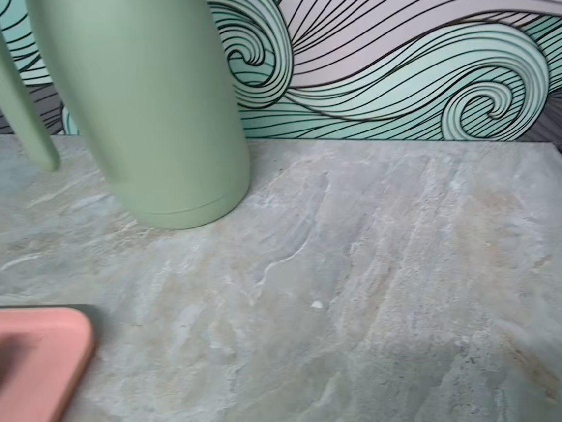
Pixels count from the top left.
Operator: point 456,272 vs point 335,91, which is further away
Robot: point 335,91
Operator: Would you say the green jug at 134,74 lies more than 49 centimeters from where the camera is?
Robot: no
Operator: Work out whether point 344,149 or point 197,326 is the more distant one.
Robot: point 344,149
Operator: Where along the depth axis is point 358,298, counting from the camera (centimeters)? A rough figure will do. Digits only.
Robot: 26
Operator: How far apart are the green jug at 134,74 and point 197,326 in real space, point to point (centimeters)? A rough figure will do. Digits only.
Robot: 17
